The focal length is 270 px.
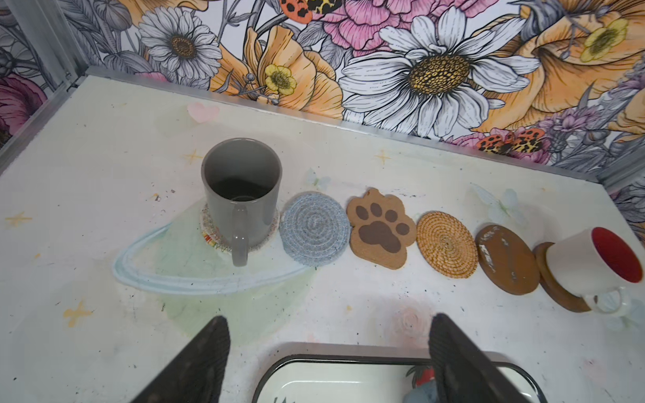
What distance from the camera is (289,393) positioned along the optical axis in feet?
0.979

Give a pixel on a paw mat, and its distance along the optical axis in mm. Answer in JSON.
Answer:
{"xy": [381, 228], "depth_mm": 420}

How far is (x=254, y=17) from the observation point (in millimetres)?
403

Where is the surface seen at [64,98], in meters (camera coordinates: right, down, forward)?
(-0.409, -0.155, 0.426)

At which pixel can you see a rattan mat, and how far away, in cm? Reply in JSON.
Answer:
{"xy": [447, 245], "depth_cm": 43.6}

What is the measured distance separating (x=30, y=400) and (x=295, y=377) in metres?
0.234

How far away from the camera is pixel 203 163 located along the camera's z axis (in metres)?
0.272

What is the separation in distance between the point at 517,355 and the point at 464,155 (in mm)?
352

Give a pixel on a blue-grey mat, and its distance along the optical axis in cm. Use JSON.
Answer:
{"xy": [314, 228], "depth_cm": 39.6}

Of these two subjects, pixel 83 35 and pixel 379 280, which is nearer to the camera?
pixel 379 280

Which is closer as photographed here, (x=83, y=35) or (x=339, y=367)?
(x=339, y=367)

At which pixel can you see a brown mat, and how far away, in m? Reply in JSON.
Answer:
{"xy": [505, 259], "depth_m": 0.437}

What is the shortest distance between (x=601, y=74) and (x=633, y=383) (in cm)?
46.5

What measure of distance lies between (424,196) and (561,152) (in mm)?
423

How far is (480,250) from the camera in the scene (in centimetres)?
43.5

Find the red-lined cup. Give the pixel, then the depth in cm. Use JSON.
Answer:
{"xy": [594, 259], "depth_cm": 37.8}

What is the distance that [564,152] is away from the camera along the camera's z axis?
2.013ft

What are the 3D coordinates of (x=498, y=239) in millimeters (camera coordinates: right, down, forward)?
(304, 60, 455)

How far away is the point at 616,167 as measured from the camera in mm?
636

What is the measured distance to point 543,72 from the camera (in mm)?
449

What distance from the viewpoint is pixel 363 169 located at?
1.579 ft

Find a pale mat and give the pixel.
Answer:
(209, 230)
